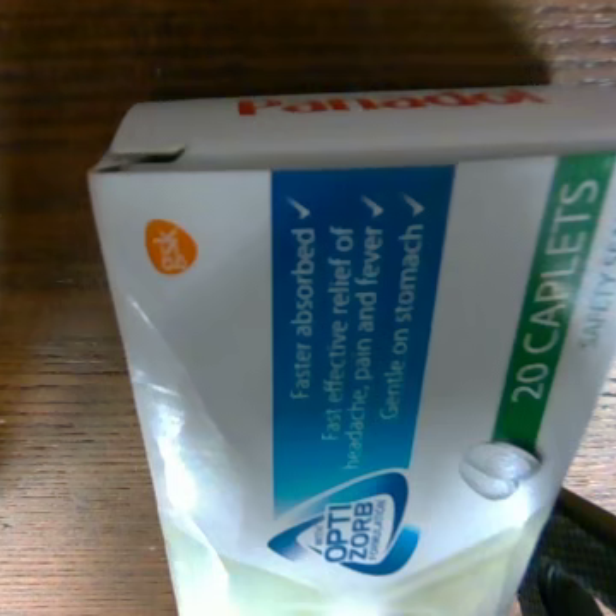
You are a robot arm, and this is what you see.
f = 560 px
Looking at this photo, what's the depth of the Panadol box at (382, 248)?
Its depth is about 4.7 cm.

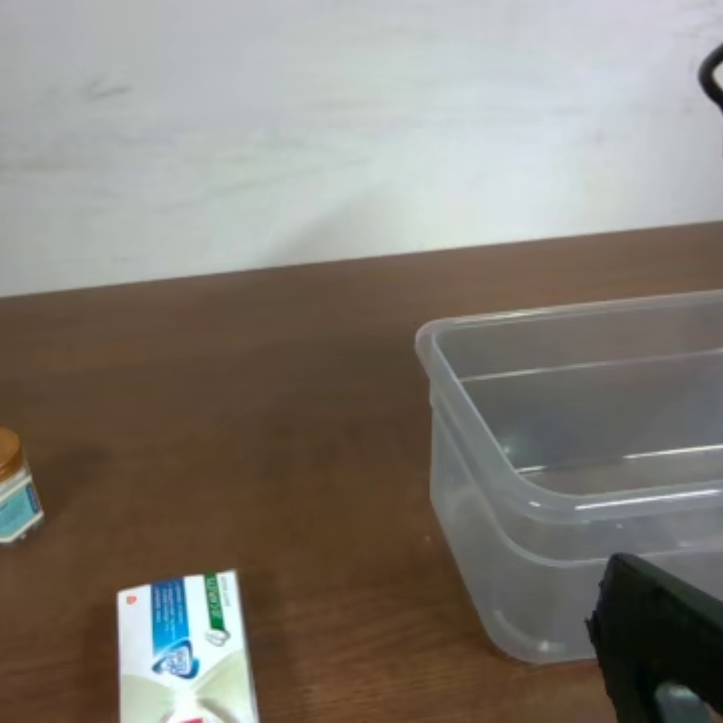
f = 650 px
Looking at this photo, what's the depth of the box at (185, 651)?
Its depth is about 24.9 cm.

